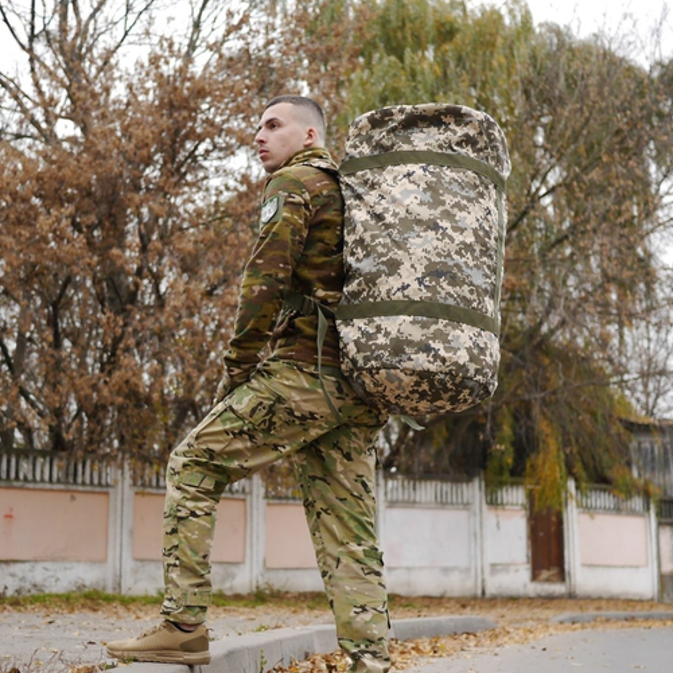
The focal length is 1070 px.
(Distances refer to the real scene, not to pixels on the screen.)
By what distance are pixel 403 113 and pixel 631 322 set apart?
13.7 metres

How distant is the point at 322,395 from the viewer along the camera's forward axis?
13.3ft

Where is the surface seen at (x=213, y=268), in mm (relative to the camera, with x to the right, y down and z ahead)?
(-1537, -848, 13381)

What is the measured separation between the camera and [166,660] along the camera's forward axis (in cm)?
393

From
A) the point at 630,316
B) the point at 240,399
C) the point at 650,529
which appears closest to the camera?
the point at 240,399

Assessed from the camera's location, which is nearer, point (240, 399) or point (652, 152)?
point (240, 399)

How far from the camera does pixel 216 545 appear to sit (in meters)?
15.2

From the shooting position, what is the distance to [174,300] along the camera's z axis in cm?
1266

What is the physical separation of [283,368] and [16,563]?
1006 cm

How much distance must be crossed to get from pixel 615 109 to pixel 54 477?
11.0 metres

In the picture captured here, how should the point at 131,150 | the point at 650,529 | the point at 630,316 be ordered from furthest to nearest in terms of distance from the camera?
the point at 650,529 > the point at 630,316 > the point at 131,150

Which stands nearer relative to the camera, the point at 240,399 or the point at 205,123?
the point at 240,399

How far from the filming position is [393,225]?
396cm

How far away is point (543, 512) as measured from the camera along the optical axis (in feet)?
65.3

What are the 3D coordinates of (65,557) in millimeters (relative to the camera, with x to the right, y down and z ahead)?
(-3455, 2820, 13562)

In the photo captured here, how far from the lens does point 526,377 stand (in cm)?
1823

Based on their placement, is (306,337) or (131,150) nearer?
(306,337)

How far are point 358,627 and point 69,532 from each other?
10.4 metres

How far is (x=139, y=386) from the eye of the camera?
1270cm

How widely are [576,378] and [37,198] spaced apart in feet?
32.4

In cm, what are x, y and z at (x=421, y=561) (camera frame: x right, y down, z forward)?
(143, 378, 1797)

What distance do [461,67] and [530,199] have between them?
291 cm

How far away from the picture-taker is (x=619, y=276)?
1706 centimetres
